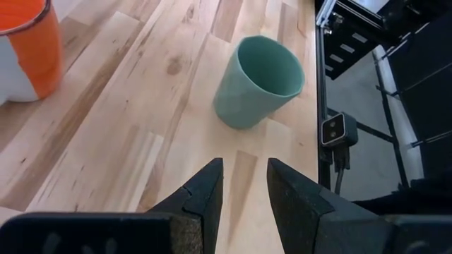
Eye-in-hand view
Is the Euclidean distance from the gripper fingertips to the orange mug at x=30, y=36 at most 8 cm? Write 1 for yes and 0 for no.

0

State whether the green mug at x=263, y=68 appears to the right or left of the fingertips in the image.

Right.

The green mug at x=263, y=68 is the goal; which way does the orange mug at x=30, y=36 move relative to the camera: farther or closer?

Farther.

